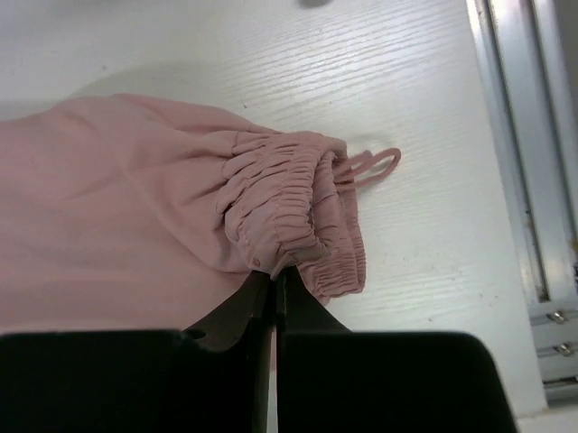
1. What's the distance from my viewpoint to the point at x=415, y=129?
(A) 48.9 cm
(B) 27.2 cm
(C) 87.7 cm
B
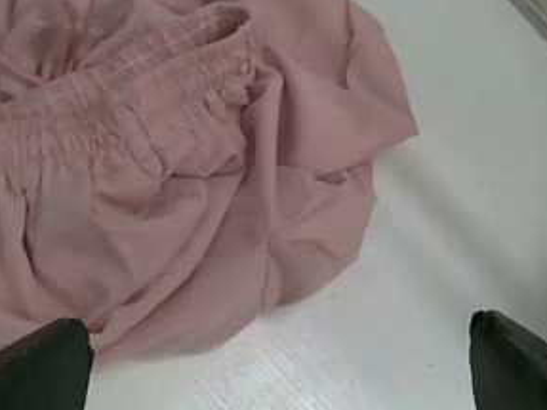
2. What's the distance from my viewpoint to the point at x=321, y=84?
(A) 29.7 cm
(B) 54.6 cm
B
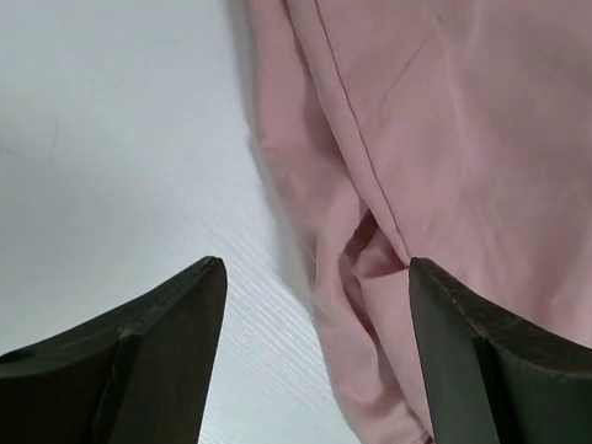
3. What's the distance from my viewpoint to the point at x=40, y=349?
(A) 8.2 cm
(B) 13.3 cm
A
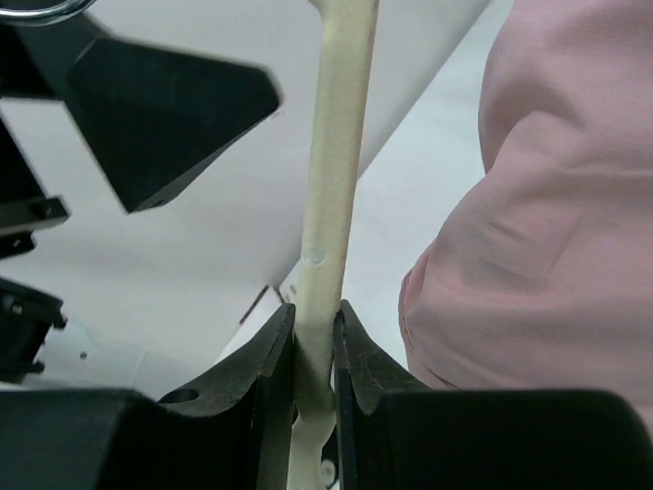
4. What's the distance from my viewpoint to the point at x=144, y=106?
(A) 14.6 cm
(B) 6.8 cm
A
